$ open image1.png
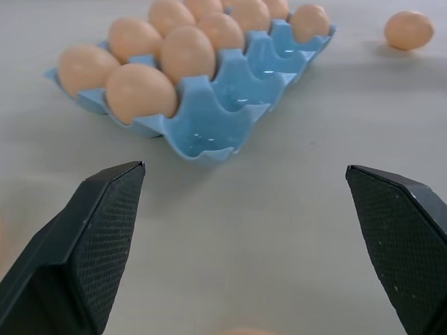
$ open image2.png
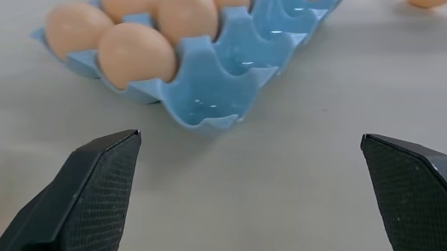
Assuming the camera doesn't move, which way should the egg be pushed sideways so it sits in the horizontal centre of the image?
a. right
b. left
a
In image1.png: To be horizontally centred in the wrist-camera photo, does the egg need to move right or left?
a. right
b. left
a
